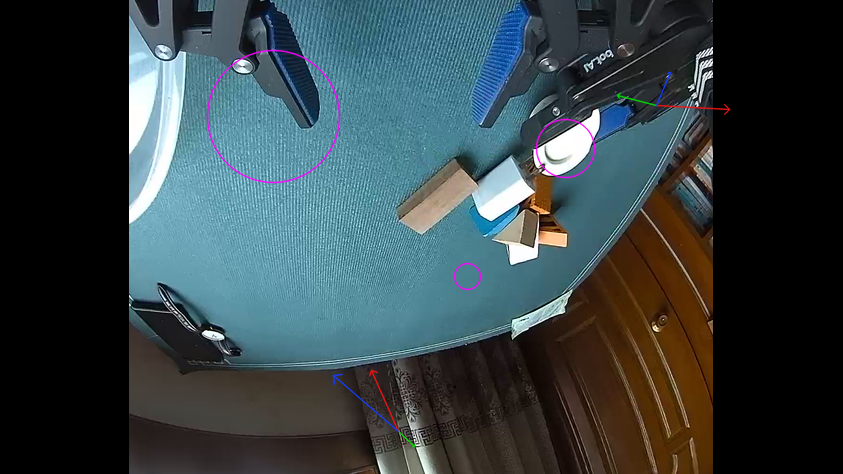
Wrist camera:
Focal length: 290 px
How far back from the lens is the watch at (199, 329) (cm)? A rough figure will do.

26 cm.

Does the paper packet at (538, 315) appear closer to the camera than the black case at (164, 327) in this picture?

Nope

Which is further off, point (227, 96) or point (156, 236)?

Looks like point (156, 236).

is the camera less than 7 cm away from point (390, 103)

Nope

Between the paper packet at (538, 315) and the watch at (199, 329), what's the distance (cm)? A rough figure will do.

Best guess: 59 cm.

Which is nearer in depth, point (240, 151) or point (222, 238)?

Point (240, 151) is nearer the lens.

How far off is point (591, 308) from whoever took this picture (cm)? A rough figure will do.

Approximately 98 cm.

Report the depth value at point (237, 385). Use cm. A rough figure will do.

Roughly 43 cm.

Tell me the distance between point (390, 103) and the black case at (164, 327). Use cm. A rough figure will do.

Just about 36 cm.

